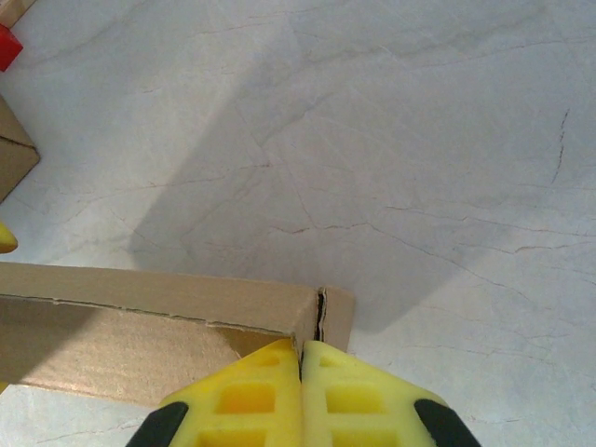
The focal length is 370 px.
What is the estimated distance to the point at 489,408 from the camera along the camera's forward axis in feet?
0.712

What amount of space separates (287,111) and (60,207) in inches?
8.45

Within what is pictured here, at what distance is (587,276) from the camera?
20.9 cm

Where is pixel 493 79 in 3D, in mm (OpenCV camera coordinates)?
(127, -93, 231)

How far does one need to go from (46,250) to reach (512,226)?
36.3 cm

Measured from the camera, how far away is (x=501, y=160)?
226mm

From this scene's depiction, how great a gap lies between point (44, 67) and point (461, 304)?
1.318ft

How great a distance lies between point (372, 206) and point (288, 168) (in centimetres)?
6.6

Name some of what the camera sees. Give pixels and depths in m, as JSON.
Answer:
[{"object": "box", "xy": [186, 307], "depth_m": 0.092}]

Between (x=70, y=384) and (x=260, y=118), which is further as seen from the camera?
(x=260, y=118)

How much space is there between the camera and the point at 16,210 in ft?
1.080

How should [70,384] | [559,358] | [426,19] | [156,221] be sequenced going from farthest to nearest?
[156,221] > [426,19] > [559,358] > [70,384]

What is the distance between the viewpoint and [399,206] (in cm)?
24.0

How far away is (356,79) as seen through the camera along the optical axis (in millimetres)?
255

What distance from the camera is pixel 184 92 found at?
0.291m

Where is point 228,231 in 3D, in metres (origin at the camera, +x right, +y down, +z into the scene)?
(-0.048, 0.005, 0.271)

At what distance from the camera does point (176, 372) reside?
0.349ft
